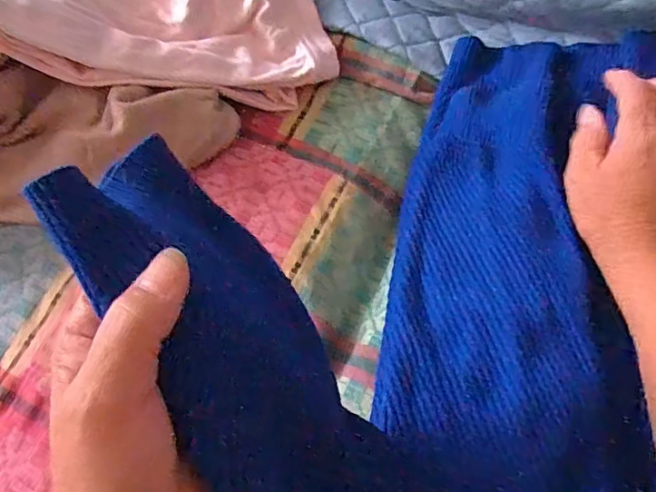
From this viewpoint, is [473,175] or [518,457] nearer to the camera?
[518,457]

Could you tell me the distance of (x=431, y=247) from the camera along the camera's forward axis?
41.7 cm

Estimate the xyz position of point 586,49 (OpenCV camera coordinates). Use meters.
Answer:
(0.225, -0.173, 0.467)

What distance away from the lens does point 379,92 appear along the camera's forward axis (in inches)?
20.31

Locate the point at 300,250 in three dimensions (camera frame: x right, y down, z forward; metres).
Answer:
(-0.023, 0.003, 0.429)

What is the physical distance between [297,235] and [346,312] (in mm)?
76

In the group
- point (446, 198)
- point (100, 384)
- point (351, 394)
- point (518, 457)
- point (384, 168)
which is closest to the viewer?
point (100, 384)

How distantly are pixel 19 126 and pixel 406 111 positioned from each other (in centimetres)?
35.6

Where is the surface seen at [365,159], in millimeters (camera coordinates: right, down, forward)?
(34, -82, 485)

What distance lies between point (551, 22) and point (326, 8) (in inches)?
8.45

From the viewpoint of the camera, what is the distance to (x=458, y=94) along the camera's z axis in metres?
0.479

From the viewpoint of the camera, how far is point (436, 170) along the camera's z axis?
45.3 centimetres

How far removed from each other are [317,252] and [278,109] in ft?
0.499

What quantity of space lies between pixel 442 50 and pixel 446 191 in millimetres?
168

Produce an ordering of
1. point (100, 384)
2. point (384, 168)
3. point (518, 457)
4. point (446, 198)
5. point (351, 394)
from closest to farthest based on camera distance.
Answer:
point (100, 384) → point (518, 457) → point (351, 394) → point (446, 198) → point (384, 168)

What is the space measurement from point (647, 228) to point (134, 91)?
40.1cm

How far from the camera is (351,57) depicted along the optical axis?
518mm

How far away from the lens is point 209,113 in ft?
1.507

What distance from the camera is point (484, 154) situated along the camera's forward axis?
451 millimetres

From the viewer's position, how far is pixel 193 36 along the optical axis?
1.559 feet

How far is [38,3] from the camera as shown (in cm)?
40.5

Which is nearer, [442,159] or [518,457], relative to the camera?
[518,457]

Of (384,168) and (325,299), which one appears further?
(384,168)
